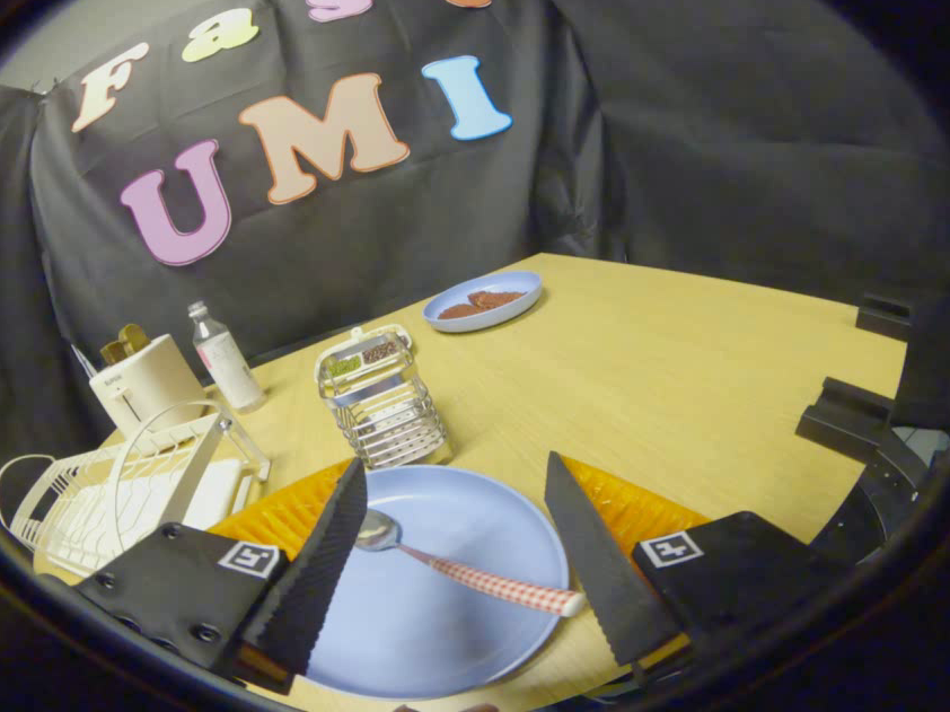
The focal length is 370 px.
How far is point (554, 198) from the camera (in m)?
0.915
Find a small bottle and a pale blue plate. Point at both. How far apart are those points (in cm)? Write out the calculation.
Small bottle: pixel (220, 354), depth ≈ 45.7 cm
Pale blue plate: pixel (507, 281), depth ≈ 66.2 cm
Gap in the image plane ≈ 45.6 cm
Depth gap = 66.2 − 45.7 = 20.5 cm
Total distance = √(gap in the image plane² + depth gap²) = √(45.6² + 20.5²) = 50.0 cm
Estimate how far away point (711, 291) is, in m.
0.399
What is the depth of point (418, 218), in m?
0.876
